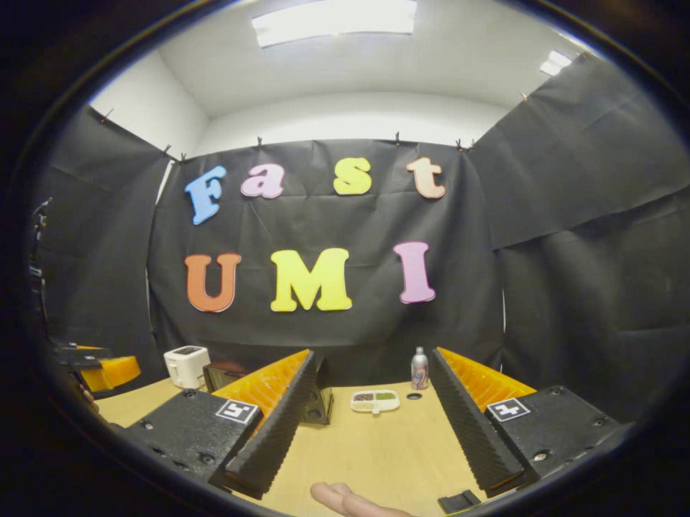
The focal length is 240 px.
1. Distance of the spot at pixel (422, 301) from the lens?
I'd estimate 0.940 meters.
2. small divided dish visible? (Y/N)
Y.
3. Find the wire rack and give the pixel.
I don't see a wire rack.
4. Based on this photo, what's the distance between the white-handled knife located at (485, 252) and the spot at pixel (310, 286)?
This photo doesn't show any white-handled knife.
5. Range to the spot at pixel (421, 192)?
Looks like 1.060 meters.
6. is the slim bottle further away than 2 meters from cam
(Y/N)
N.
